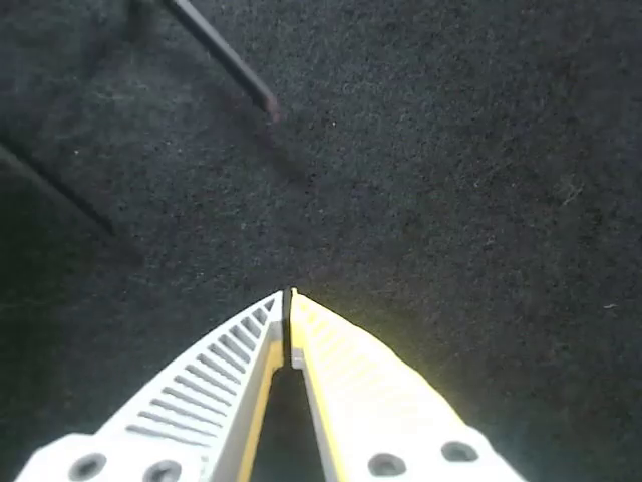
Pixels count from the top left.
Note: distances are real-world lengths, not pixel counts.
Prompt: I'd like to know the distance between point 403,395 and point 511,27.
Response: 11.5 centimetres

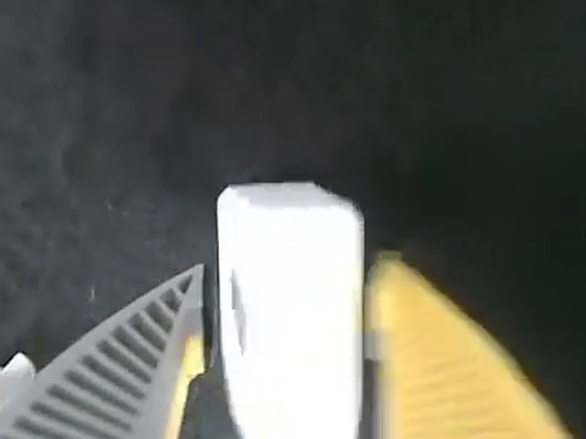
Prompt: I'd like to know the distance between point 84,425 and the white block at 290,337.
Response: 3.8 centimetres

